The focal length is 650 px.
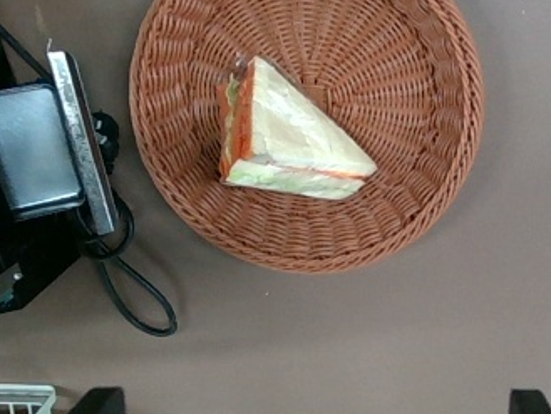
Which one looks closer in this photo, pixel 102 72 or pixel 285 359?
pixel 102 72

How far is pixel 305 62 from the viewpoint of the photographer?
21.93 inches

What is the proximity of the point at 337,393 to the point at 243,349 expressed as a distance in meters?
0.108

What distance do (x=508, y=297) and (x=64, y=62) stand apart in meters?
0.449

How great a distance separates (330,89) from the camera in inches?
22.10

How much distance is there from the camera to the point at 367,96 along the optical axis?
55.9 centimetres

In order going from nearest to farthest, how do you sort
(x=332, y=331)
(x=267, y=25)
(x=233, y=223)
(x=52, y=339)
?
1. (x=267, y=25)
2. (x=233, y=223)
3. (x=332, y=331)
4. (x=52, y=339)

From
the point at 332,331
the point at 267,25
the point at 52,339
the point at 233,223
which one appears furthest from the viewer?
the point at 52,339

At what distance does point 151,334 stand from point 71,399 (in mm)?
126

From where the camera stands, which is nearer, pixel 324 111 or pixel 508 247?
pixel 324 111

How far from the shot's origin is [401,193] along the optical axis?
57.5cm

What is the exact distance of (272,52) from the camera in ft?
1.841

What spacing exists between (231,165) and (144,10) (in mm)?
192

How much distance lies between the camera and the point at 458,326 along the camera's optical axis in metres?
0.637

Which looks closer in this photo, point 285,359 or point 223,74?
point 223,74

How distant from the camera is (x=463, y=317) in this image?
2.077 feet

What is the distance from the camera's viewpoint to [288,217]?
1.998 ft

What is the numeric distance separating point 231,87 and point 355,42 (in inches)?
4.38

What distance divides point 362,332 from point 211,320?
15.3 cm

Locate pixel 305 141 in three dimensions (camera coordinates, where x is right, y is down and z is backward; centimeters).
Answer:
(2.5, -5.2, -51.3)

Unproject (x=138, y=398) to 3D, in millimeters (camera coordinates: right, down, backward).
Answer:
(-142, 201, -717)

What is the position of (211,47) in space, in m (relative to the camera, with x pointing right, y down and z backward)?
(-0.053, -0.138, -0.571)

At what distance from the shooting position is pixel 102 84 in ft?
2.006
